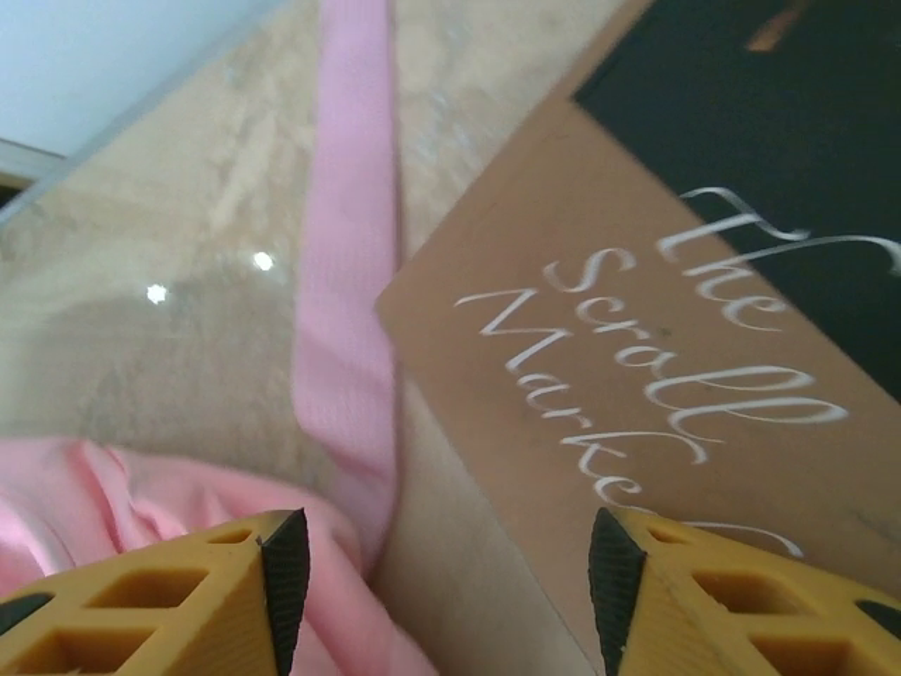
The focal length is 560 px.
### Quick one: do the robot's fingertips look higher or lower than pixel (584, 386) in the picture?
Lower.

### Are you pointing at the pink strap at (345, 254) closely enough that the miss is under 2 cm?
No.

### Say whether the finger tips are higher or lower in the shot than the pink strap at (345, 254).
Lower.

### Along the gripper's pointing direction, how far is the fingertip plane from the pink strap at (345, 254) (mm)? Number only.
85

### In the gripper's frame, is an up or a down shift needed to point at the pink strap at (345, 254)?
up

